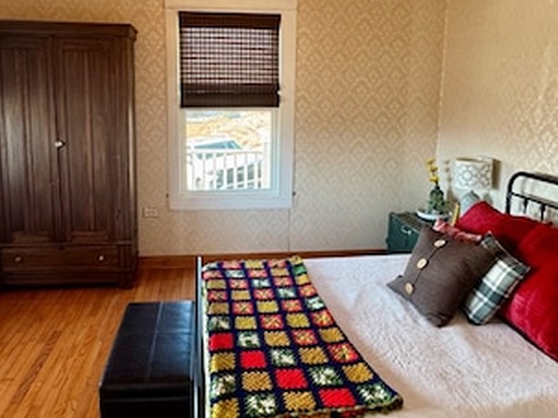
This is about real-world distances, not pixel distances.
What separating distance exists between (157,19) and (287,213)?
1.98 meters

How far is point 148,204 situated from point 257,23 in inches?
70.3

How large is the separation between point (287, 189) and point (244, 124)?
0.68 m

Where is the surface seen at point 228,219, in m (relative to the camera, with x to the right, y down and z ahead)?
(-0.47, 0.07, 4.32)

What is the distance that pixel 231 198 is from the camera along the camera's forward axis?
14.0 feet

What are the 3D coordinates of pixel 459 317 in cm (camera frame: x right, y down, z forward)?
(83, 49, 238)

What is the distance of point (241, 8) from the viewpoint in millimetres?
3869

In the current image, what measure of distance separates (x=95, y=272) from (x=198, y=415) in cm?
229

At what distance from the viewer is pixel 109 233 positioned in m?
3.64

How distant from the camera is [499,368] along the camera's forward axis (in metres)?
1.96

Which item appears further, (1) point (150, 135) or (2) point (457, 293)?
(1) point (150, 135)

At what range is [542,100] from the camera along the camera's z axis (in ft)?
10.0

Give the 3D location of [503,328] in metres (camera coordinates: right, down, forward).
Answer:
(0.99, 0.52, 2.29)

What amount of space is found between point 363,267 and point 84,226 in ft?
6.83

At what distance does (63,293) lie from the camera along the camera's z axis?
3680 mm

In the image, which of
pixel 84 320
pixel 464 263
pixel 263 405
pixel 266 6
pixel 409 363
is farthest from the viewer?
pixel 266 6

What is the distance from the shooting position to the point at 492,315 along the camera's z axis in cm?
233

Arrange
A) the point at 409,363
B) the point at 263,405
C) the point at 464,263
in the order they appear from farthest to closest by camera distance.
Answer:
the point at 464,263 > the point at 409,363 > the point at 263,405

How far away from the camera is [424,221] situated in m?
3.93

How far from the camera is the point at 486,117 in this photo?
11.9 ft

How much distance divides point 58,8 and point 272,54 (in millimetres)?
1752

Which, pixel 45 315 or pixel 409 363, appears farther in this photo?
pixel 45 315

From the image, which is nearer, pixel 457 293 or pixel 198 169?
pixel 457 293
